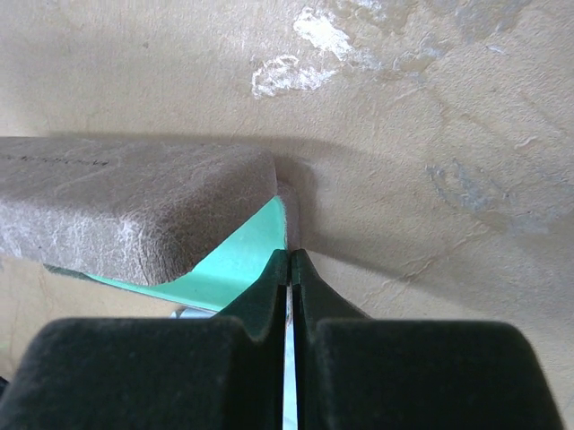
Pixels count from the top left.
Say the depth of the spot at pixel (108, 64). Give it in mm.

That's 159 mm.

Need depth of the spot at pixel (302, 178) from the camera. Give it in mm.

It's about 146 mm away.

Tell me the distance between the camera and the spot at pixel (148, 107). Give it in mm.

Roughly 160 mm.

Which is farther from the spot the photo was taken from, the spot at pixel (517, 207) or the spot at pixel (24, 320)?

The spot at pixel (24, 320) is farther.

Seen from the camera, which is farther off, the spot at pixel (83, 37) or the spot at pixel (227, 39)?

Looks like the spot at pixel (83, 37).

